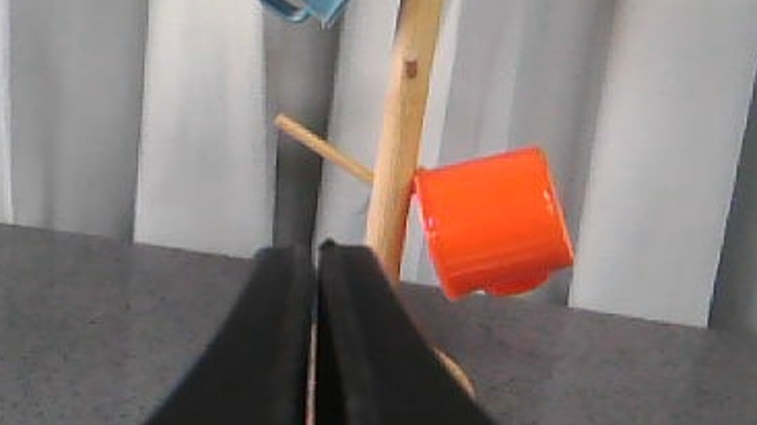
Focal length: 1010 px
Does the orange mug come in narrower than 3 cm? Return a boolean. false
Without touching the camera, which way should the orange mug be moved sideways so that it's centred horizontally in the frame? left
